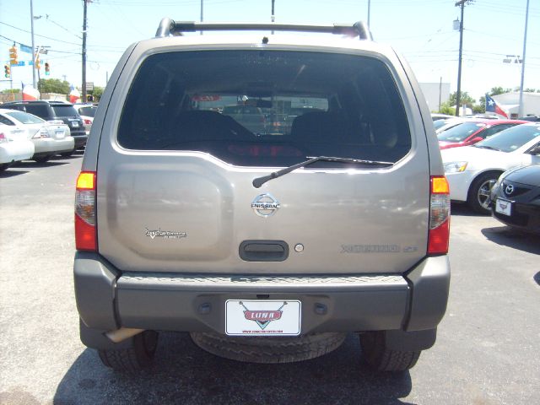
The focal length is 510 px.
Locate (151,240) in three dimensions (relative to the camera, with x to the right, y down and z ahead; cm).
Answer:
(-55, 18, 237)

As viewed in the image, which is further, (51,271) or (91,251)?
(51,271)

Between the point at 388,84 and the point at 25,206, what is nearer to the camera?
the point at 388,84

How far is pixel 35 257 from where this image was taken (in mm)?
5551

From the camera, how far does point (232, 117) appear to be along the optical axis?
2.80m

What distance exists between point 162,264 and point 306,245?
681 millimetres

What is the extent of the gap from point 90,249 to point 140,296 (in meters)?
0.34

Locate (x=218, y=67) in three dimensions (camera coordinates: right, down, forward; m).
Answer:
(-0.26, -0.69, 2.63)

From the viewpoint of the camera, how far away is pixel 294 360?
2.82 meters

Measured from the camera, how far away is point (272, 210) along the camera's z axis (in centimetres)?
235

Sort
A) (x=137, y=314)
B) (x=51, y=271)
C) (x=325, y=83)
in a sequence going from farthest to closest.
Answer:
1. (x=51, y=271)
2. (x=325, y=83)
3. (x=137, y=314)

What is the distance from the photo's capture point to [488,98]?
27.0 m

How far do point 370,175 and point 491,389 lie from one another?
1568 millimetres

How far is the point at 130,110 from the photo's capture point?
251 centimetres

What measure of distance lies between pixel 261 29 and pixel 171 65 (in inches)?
42.3

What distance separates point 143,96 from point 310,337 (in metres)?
1.55

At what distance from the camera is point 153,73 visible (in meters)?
2.58

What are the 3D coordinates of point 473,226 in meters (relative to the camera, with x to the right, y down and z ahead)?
(3.01, 0.35, 7.56)

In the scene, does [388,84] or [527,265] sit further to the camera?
[527,265]

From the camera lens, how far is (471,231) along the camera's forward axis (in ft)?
23.7

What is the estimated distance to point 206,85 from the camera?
113 inches

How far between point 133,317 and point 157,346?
3.87 ft

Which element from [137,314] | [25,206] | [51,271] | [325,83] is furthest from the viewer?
[25,206]
